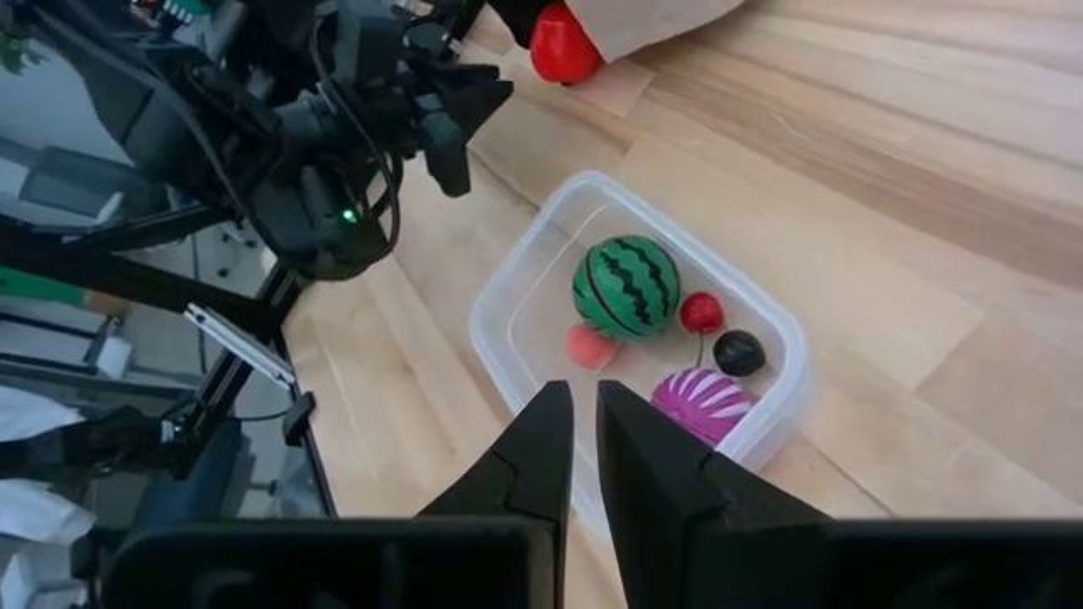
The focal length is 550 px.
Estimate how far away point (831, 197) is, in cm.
30.0
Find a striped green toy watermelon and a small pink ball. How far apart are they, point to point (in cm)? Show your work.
Striped green toy watermelon: pixel (626, 288), depth: about 29.3 cm
Small pink ball: pixel (593, 349), depth: about 34.0 cm
Gap across the image: about 3.8 cm
Depth gap = 34.0 - 29.3 = 4.7 cm
Straight-line distance = sqrt(gap across the image^2 + depth gap^2) = sqrt(3.8^2 + 4.7^2) = 6.0 cm
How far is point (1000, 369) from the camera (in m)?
0.230
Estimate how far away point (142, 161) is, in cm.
33.5
